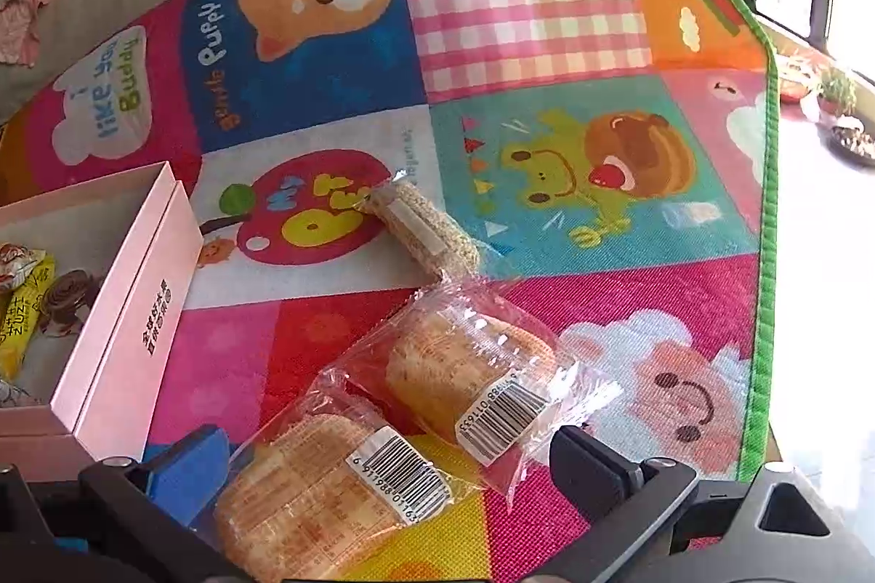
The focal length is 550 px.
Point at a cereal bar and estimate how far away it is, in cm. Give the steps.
Position in the image: (424, 229)
Edges: (407, 249), (443, 212)
Size in pixels = sqrt((443 - 407)^2 + (249 - 212)^2) = 52 px
Physical size ≈ 3.0 cm
Distance = focal length * physical size / size in pixels = 550 * 3.0 / 52 = 31.7 cm
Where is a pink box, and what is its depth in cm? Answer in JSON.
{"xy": [118, 333], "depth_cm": 23.4}
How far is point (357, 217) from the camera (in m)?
0.360
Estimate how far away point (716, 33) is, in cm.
37.6
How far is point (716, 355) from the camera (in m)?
0.236
